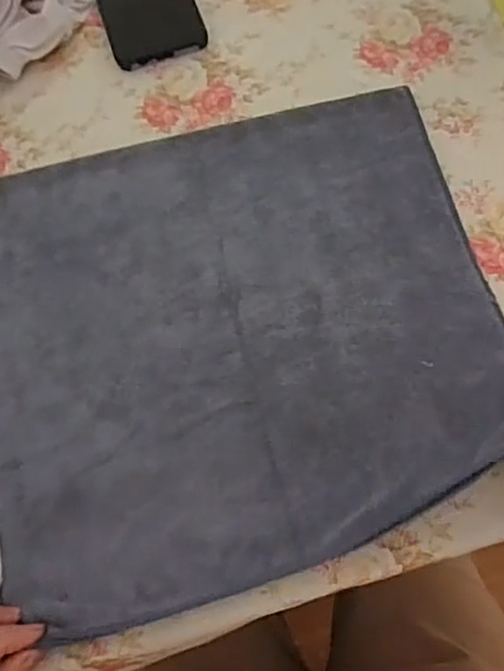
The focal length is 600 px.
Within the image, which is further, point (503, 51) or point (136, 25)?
point (136, 25)

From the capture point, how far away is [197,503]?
0.359 meters

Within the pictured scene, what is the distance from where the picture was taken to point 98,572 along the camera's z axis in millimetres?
347

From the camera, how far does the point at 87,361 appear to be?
1.341ft

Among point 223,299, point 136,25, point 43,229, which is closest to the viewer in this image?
point 223,299

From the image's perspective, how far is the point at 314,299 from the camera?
405mm

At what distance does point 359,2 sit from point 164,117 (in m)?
0.198

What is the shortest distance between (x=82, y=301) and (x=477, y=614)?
1.432 ft

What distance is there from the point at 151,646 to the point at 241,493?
0.326 ft

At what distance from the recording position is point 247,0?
547mm

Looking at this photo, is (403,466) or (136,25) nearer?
(403,466)

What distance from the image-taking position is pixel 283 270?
1.369 feet

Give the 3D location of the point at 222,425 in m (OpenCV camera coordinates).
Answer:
(-0.018, 0.057, 0.377)

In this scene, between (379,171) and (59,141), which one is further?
(59,141)

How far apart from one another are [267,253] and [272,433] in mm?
131

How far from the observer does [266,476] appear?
0.359 metres

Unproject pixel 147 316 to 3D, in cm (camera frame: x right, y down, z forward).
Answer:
(-7.0, -1.2, 41.6)

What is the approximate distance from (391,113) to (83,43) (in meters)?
0.272

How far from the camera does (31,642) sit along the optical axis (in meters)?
0.322

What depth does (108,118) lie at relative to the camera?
509 mm

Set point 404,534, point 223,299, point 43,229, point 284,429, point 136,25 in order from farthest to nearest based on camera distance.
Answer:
point 136,25 → point 43,229 → point 223,299 → point 284,429 → point 404,534

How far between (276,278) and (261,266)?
14 millimetres

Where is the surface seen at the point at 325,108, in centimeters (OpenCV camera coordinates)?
(5.8, -17.4, 47.1)
